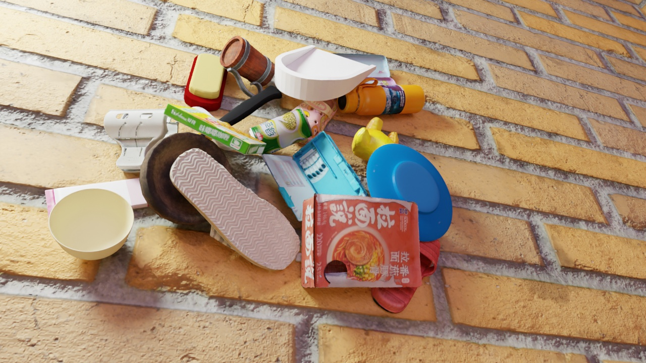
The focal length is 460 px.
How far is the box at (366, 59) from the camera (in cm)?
126.4
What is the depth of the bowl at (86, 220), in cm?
73.7
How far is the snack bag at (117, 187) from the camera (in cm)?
81.6
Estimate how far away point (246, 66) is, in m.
1.046
